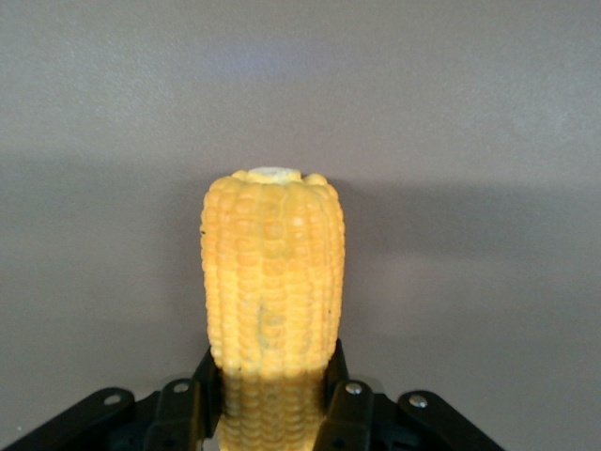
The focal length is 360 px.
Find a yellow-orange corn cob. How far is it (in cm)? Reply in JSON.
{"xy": [272, 225], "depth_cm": 10.7}
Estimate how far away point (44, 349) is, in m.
0.16
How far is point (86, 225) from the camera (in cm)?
15.2
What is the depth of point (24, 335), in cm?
16.3
